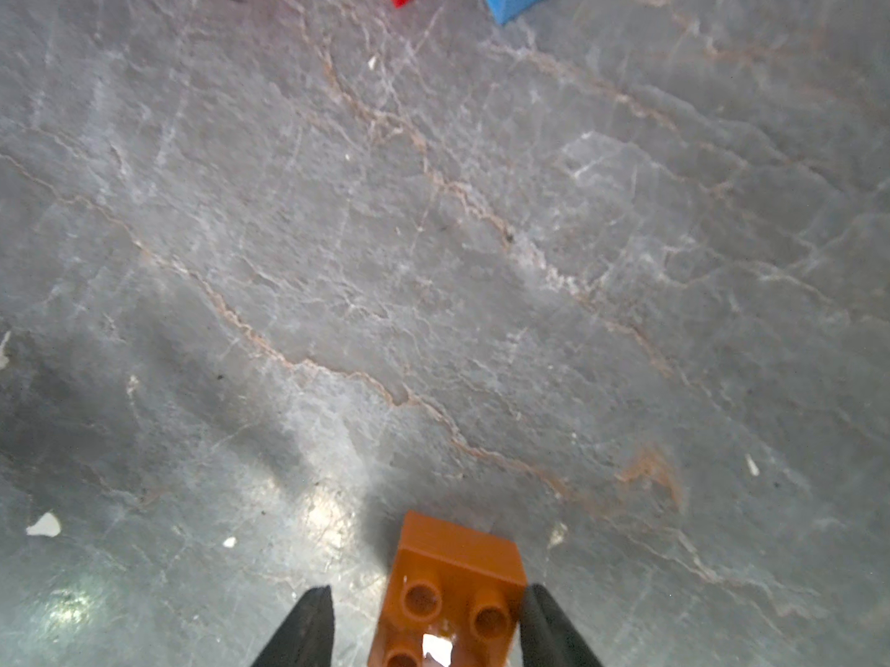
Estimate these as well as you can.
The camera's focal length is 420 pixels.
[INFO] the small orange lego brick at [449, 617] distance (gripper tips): 0.6 cm
